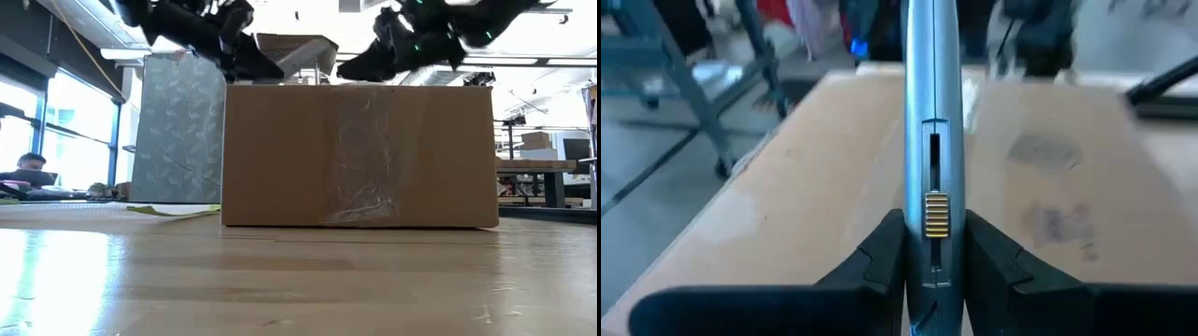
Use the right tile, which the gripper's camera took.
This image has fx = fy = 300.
Is the surface at (725, 57) set back farther from the camera than the yellow slider seen at (934, 214)?
[1] No
[2] Yes
2
Which is the far one, the surface at (744, 19) or the surface at (788, 25)?
[1] the surface at (744, 19)
[2] the surface at (788, 25)
2
how much further is the surface at (844, 20) than the surface at (1110, 256) from the cam
[1] 1.543 m
[2] 2.303 m
[3] 3.438 m
2
Which is more close to camera, the surface at (918, 221) or the surface at (751, 258)?
[1] the surface at (918, 221)
[2] the surface at (751, 258)
1
